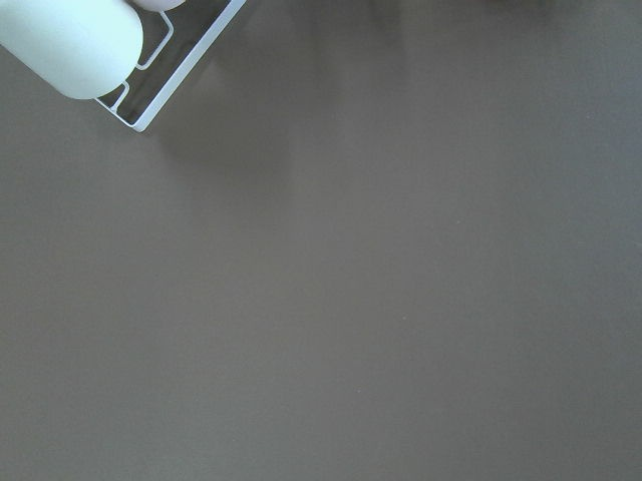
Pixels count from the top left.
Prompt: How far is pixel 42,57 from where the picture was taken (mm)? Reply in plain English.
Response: The camera sees pixel 42,57 at a depth of 270mm.

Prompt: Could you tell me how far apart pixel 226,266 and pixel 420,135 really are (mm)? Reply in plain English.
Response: The Euclidean distance from pixel 226,266 to pixel 420,135 measures 185mm.

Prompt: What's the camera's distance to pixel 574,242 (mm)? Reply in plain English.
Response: Pixel 574,242 appears at a camera distance of 340mm.

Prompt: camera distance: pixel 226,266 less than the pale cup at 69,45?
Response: no

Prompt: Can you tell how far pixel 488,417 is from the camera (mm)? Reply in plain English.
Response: By my estimate, pixel 488,417 is 338mm from the camera.

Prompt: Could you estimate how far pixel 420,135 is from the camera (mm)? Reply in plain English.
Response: The distance from the camera to pixel 420,135 comes out to 362mm.

